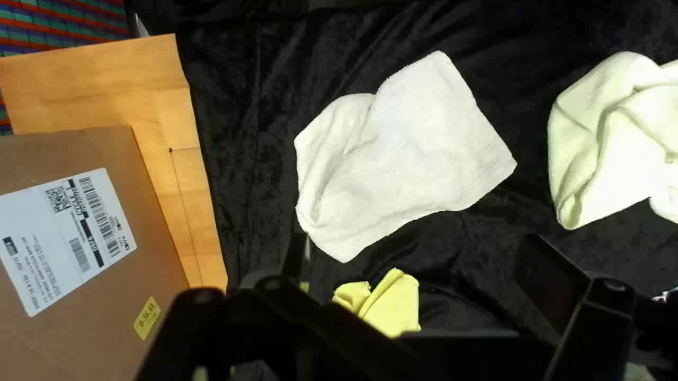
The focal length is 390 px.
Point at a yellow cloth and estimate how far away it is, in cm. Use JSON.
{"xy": [392, 311], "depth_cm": 51.1}
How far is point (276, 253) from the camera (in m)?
0.535
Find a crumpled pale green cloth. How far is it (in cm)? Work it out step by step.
Position in the image: (625, 137)
Edge pixels: (612, 56), (612, 214)
Span in the image = 214 − 56 = 158 px
Real span ≈ 18.3 cm
Depth = focal length × real span ÷ span in the image = 390 × 18.3 ÷ 158 = 45.2 cm
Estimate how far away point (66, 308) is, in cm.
35.5
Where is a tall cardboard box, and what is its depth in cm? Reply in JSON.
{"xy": [80, 254], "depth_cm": 38.3}
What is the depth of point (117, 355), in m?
0.401
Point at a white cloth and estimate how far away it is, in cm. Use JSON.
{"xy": [403, 159], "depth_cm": 45.5}
